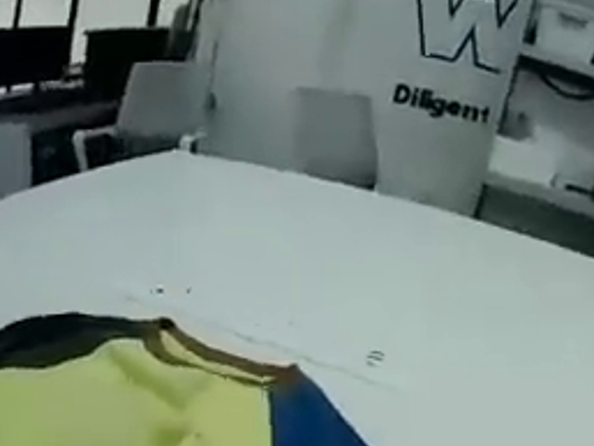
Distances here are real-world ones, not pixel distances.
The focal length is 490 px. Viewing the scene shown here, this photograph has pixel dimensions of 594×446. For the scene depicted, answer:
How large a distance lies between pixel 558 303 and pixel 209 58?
2.342 m

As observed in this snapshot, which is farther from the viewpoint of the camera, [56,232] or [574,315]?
[56,232]

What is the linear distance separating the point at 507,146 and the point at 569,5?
0.672 meters

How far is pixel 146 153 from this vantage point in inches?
89.20

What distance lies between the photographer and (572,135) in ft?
7.172

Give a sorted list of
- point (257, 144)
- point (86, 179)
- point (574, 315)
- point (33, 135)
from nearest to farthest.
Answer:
1. point (574, 315)
2. point (86, 179)
3. point (33, 135)
4. point (257, 144)

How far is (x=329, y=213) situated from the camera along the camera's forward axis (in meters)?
0.811

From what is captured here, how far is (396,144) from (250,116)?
78.7 centimetres

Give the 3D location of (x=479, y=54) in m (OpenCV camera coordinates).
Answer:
(0.882, -0.919, 2.322)

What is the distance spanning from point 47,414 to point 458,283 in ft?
1.632

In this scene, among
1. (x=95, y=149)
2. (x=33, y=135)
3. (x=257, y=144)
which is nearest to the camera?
(x=33, y=135)

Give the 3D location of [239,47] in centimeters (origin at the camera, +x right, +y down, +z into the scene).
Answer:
(-34.0, -95.2, 251.4)

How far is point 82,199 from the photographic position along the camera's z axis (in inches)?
29.96

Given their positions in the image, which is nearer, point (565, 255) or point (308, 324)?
point (308, 324)

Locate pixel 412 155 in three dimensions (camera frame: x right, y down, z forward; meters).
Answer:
(0.602, -0.371, 2.569)

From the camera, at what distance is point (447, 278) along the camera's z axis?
60.8cm

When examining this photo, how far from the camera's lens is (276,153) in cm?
255.2

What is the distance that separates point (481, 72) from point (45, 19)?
4.024 metres

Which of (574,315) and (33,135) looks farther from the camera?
(33,135)

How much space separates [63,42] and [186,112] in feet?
4.034

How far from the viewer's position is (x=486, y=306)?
1.785 feet

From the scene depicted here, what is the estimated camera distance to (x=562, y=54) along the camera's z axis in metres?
1.680

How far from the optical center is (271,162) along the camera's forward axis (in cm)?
257.2
